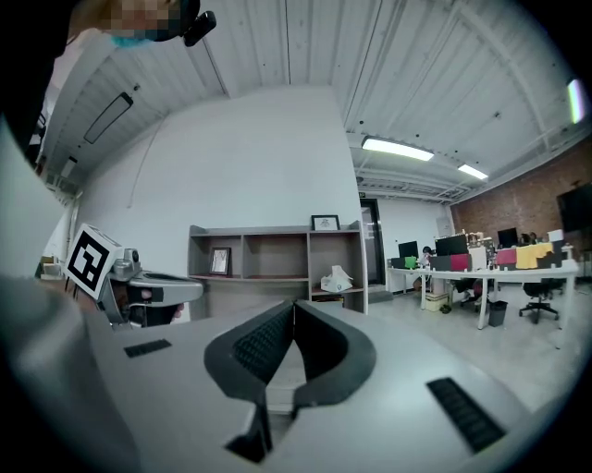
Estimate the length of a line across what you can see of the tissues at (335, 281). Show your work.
Actual span: about 11.6 cm
Endpoints: (325, 290), (345, 273)
Span in pixels = sqrt((345 - 325)^2 + (290 - 273)^2) = 26 px
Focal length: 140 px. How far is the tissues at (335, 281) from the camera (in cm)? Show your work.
Distance from the camera = focal length * actual span / span in pixels = 140 * 11.6 / 26 = 62.5 cm
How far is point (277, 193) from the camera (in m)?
0.802
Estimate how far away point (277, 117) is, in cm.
92.4
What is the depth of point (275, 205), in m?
0.789
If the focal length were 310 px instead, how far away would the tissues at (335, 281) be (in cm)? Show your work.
Distance from the camera = focal length * actual span / span in pixels = 310 * 11.6 / 26 = 138.3 cm
